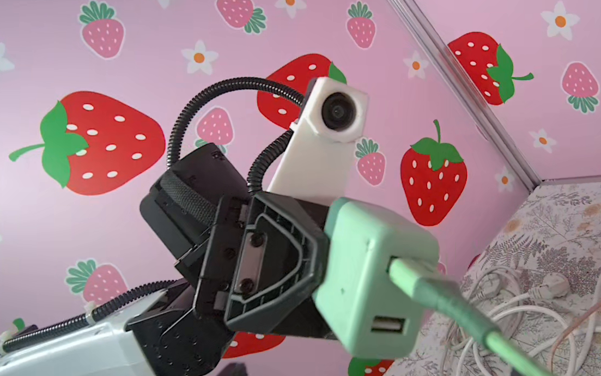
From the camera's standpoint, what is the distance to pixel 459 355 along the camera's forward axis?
563 millimetres

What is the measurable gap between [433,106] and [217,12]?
48.7 cm

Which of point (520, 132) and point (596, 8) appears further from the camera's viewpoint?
point (520, 132)

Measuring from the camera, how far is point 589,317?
0.413 meters

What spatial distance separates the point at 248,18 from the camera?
0.766m

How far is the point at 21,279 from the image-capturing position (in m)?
0.722

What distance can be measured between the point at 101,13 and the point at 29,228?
0.367 metres

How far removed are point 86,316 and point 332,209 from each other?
0.290 metres

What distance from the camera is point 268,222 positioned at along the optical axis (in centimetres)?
19.4

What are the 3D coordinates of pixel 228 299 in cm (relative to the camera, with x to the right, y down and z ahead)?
(-3.3, 5.1, 19.4)

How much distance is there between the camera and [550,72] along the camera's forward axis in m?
0.584

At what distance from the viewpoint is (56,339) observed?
0.345 m

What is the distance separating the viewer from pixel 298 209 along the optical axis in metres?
0.178

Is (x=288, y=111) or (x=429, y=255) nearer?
(x=429, y=255)

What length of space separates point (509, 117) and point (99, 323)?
0.785 m

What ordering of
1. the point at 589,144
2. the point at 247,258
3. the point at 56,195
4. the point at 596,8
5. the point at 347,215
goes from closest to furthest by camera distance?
the point at 347,215
the point at 247,258
the point at 596,8
the point at 589,144
the point at 56,195

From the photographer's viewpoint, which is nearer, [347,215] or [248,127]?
[347,215]

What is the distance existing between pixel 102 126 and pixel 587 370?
0.821m

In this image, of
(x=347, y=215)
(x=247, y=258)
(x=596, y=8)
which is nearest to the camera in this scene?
(x=347, y=215)

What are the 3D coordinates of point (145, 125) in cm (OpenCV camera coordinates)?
(-26.9, -11.0, 74.4)

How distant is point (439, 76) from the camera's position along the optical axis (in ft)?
2.635

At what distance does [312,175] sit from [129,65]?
2.071 ft

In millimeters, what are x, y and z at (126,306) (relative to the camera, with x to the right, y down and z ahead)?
(-137, 91, 344)
